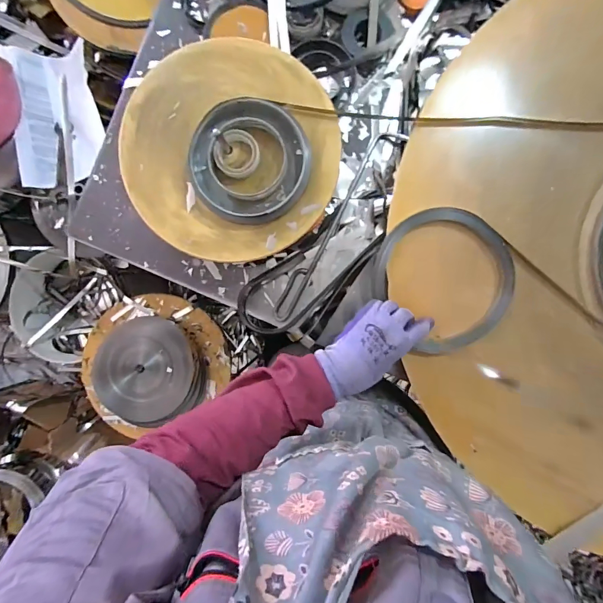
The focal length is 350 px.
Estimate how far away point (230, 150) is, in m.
0.439
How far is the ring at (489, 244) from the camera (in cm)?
45.8
